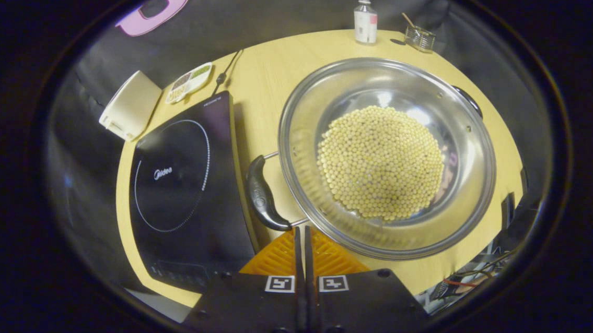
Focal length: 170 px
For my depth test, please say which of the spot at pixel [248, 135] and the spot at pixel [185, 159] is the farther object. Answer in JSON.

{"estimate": "spot at pixel [248, 135]"}

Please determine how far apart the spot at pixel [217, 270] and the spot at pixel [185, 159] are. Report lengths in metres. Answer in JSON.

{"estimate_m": 0.17}

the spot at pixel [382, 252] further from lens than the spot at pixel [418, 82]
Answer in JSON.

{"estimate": false}

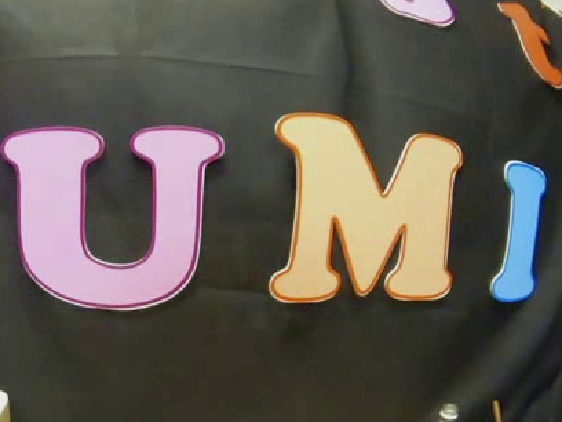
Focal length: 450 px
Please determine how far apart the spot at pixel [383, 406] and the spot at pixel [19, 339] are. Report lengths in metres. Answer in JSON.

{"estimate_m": 0.65}

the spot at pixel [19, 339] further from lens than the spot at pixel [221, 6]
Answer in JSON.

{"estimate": false}

